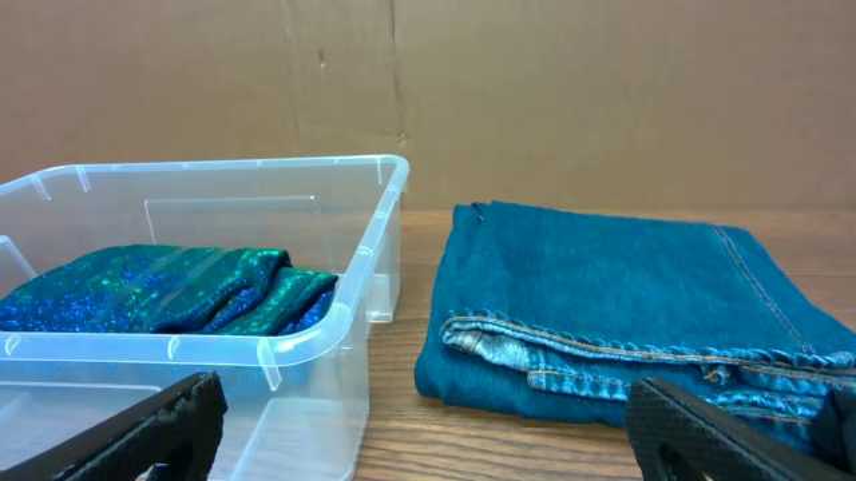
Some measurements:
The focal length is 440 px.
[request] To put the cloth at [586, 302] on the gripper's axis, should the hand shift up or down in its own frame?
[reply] Down.
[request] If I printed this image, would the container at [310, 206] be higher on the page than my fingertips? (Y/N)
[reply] Y.
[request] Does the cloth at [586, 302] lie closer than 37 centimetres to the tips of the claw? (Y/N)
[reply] Y.
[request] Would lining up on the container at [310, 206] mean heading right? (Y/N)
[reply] N.
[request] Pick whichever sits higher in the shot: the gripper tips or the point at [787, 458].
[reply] The gripper tips.
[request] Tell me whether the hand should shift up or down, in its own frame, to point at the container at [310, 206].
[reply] Down.
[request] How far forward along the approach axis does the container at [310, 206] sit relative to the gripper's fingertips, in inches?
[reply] 13.6 inches.
